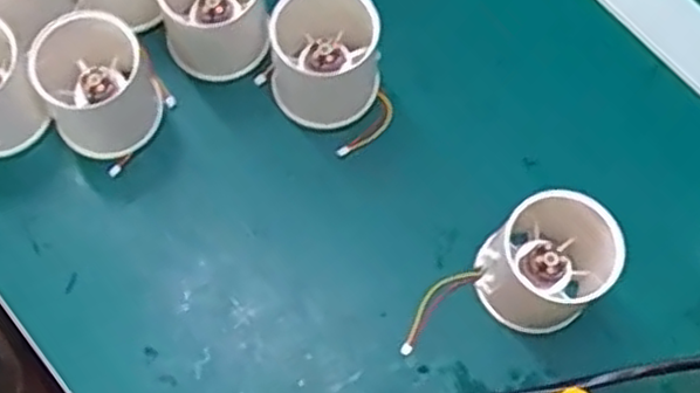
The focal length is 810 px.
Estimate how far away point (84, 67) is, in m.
0.379
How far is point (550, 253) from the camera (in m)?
0.344
